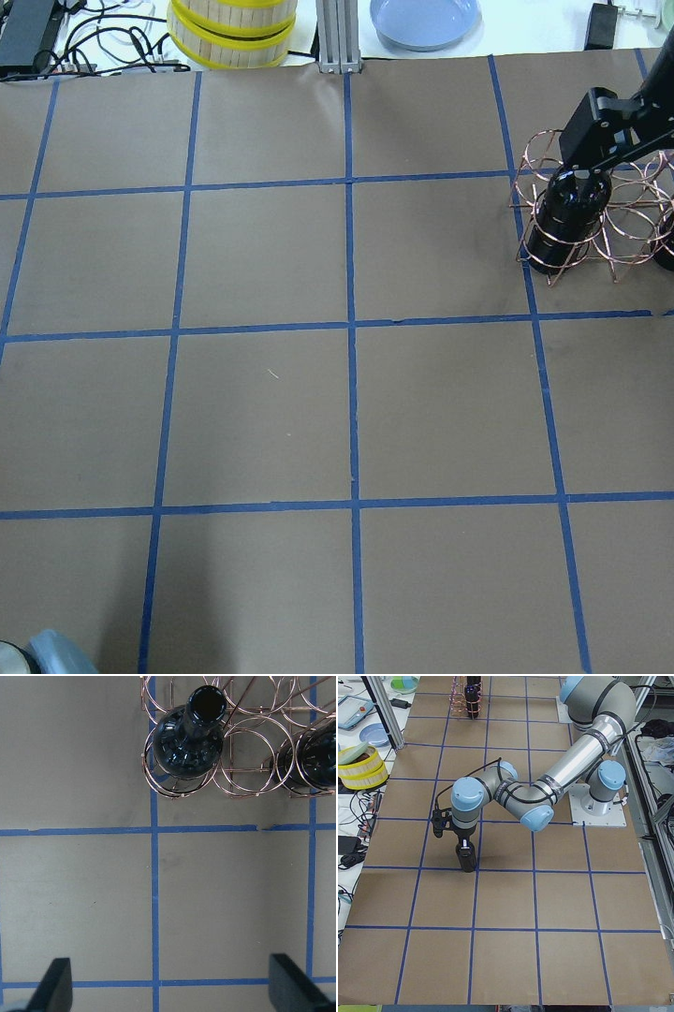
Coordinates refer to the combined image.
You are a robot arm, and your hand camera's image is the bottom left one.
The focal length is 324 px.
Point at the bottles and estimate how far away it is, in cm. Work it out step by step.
Position in the image: (187, 746)
Endpoints: (155, 729), (223, 735)
Size in pixels = √((223 − 155)² + (735 − 729)²) = 68 px
Actual size ≈ 6.6 cm
Distance = focal length × actual size ÷ size in pixels = 324 × 6.6 ÷ 68 = 31.4 cm
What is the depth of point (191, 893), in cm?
49.4
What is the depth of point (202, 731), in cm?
24.7
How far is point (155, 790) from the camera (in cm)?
45.2
